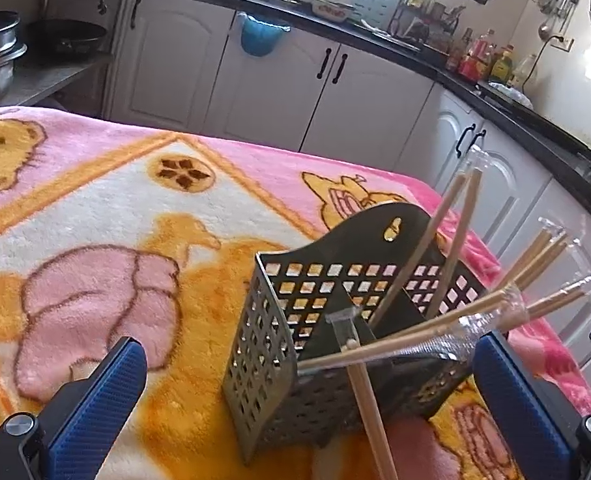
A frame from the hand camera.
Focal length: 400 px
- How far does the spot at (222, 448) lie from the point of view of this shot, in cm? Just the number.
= 23.8
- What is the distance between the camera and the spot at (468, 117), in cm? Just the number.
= 119.6
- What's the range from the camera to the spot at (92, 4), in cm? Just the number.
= 120.6
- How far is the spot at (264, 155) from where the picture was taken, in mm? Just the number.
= 617
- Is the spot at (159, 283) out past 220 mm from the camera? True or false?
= true
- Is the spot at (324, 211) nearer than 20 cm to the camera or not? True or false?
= false
